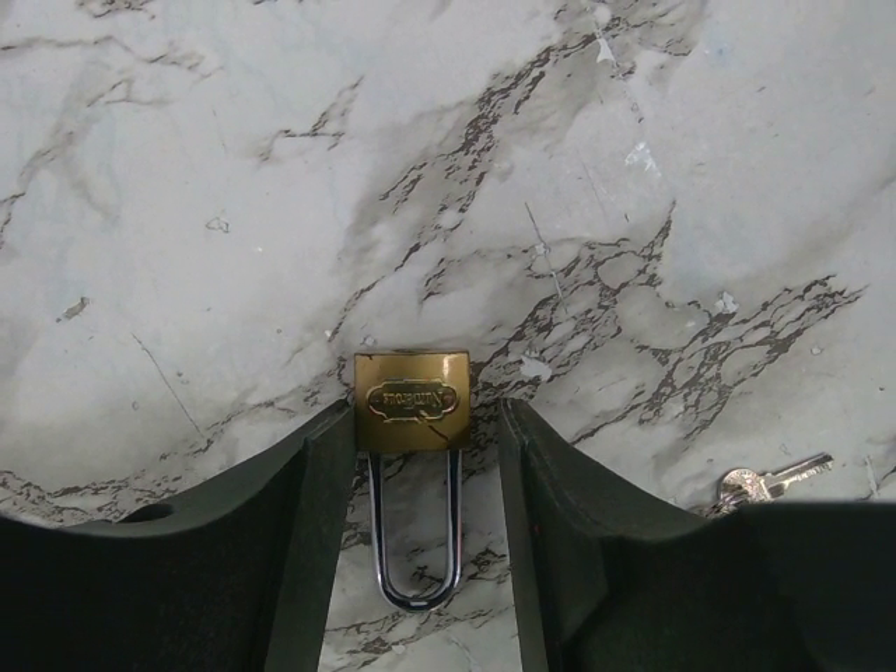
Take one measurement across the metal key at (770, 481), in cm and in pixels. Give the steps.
Real size: about 2.8 cm
Edge pixels: (720, 491), (816, 473)
Size in the image = sqrt((816 - 720)^2 + (491 - 473)^2) = 98 px
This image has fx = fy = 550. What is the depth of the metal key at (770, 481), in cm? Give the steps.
Depth = focal length * real size / size in the image = 550 * 2.8 / 98 = 15.7 cm
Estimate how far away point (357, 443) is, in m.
0.14
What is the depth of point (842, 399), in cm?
15.3
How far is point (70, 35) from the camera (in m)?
0.14
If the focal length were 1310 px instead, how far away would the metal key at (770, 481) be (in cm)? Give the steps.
Depth = focal length * real size / size in the image = 1310 * 2.8 / 98 = 37.4 cm
